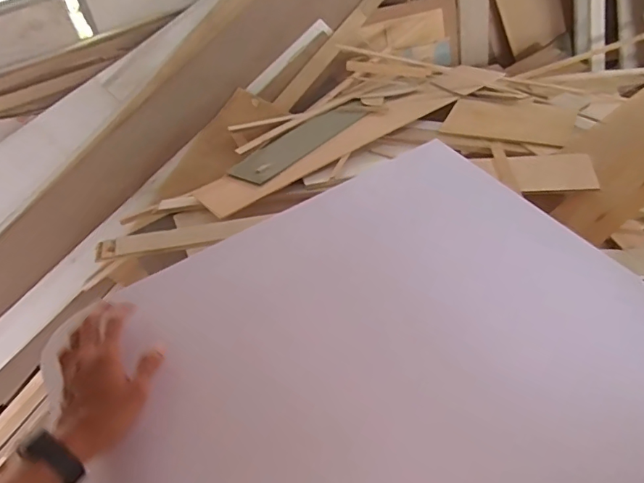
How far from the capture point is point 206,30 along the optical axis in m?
1.785

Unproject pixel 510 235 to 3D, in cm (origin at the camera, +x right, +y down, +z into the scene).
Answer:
(26.2, -0.9, 64.4)

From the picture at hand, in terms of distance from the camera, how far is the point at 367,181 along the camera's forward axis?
27.64 inches

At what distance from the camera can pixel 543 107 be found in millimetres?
1379

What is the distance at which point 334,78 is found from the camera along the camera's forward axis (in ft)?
6.031

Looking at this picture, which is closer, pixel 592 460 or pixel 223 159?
pixel 592 460

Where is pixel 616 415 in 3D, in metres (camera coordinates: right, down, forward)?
(0.322, 0.190, 0.504)

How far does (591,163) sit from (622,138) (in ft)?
0.393

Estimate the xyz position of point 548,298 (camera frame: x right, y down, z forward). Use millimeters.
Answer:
(291, 73, 593)

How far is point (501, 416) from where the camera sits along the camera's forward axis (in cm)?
56.1

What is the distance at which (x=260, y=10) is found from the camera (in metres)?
1.825

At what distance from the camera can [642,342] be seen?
523mm

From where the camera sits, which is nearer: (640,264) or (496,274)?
(496,274)

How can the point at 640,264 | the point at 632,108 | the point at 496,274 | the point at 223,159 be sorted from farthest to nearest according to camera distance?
1. the point at 223,159
2. the point at 632,108
3. the point at 640,264
4. the point at 496,274

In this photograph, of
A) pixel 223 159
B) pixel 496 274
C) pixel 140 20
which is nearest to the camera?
pixel 496 274

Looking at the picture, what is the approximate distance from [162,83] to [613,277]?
1631 mm

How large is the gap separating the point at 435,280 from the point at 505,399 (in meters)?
0.181

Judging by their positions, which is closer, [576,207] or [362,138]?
[576,207]

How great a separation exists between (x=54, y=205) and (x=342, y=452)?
1305 mm

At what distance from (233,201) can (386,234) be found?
641 mm

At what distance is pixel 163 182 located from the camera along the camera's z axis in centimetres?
154.4

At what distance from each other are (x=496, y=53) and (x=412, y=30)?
0.534 meters

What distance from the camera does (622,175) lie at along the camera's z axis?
1084mm
